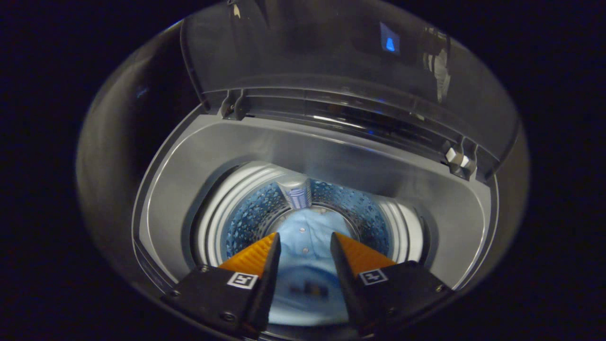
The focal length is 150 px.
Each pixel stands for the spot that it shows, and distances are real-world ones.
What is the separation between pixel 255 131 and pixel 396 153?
110mm

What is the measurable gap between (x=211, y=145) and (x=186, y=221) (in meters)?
0.107

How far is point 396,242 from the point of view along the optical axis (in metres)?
0.140

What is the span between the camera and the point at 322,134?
10.4 cm

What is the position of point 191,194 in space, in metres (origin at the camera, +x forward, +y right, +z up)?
(0.140, -0.132, -0.024)

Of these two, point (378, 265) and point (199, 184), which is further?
point (199, 184)

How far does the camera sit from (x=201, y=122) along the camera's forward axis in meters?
0.128

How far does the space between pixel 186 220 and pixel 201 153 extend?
92mm

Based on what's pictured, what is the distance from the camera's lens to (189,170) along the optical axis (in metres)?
0.135

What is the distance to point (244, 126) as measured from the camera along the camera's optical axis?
11.7cm

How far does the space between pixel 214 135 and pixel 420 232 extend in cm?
25.3

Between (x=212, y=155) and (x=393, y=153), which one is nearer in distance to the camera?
(x=393, y=153)

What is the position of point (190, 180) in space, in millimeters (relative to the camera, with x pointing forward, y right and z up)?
(138, -130, -4)

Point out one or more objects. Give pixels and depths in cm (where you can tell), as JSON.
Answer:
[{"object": "small ribbed insert", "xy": [298, 195]}, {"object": "grey top panel", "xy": [331, 151], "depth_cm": 11.0}, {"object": "top-loading washing machine", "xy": [199, 161], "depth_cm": 14.0}, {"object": "clear lid", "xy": [331, 57]}, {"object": "light blue buttoned shirt", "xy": [305, 222]}]

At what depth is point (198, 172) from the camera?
14.4cm

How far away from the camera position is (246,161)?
16.3 centimetres

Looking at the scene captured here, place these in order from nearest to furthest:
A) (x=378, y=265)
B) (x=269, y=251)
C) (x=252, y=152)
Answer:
(x=378, y=265) < (x=269, y=251) < (x=252, y=152)

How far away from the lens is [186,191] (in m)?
0.135
